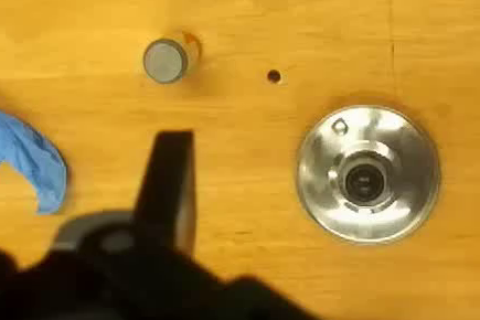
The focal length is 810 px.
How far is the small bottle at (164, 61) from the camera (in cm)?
52.6
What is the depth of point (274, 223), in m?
0.560
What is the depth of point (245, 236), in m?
0.564
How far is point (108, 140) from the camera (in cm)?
57.0
